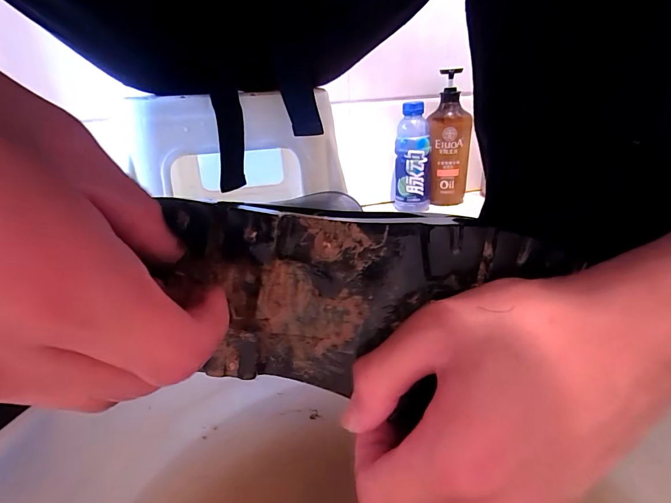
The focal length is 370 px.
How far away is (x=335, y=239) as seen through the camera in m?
0.159

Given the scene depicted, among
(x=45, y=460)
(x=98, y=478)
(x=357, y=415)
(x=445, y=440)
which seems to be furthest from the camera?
(x=98, y=478)

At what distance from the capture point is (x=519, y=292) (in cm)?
13.0

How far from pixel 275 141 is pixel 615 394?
1.147ft

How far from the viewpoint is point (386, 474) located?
13.0 cm

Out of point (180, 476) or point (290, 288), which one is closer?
point (290, 288)

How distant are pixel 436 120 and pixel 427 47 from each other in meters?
0.136

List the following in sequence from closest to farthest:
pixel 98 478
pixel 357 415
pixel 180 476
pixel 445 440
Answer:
1. pixel 445 440
2. pixel 357 415
3. pixel 98 478
4. pixel 180 476

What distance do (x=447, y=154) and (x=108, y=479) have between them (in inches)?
27.99

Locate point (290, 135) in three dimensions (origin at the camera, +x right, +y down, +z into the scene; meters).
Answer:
(-0.048, -0.124, 0.389)

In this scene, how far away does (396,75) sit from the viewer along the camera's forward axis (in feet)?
2.418

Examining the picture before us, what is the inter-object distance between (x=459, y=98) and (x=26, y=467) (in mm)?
765

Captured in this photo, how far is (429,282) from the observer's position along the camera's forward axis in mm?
156

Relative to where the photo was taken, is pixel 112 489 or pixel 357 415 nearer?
pixel 357 415

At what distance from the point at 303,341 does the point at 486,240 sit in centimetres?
9.0

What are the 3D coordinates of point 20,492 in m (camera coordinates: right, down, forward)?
(-0.143, 0.109, 0.166)

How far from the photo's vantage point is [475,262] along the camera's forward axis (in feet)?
0.504

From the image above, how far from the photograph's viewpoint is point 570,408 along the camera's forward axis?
0.368 ft

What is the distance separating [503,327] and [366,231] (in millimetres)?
65

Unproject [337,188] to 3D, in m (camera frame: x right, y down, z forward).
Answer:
(0.002, -0.071, 0.418)

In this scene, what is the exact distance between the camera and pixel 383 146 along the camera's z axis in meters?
0.797

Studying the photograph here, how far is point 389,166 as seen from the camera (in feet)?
2.622

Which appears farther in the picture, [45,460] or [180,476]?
[180,476]
